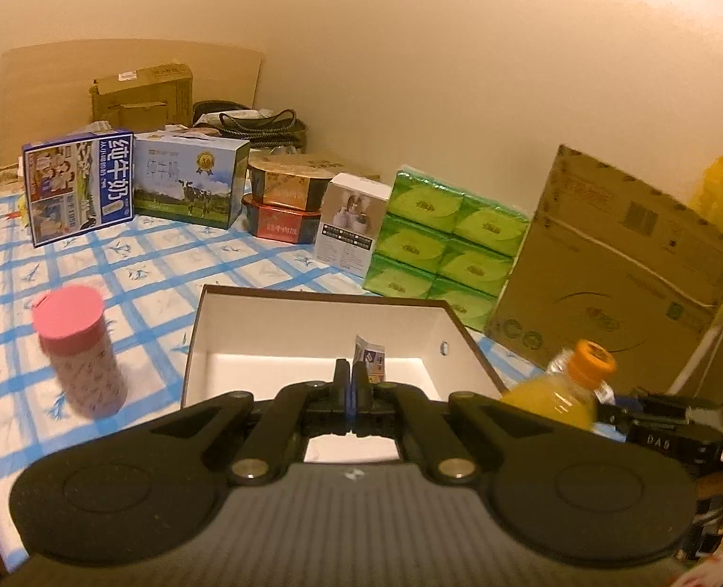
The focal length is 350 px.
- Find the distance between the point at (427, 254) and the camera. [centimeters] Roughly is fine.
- 67 centimeters
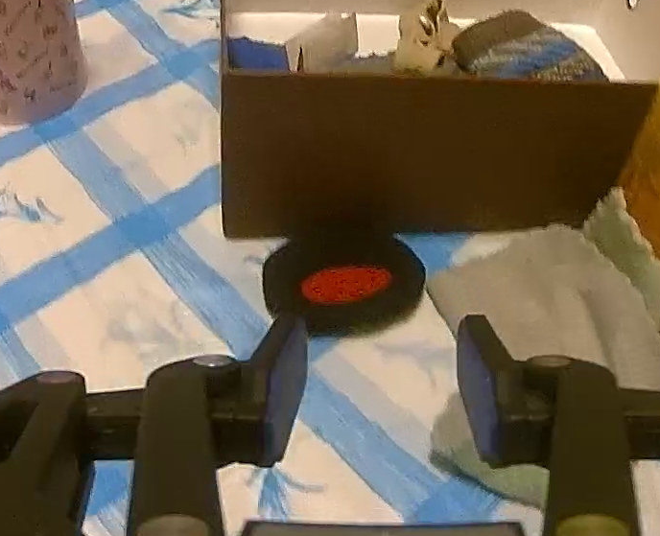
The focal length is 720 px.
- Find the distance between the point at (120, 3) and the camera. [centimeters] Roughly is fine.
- 56 centimeters
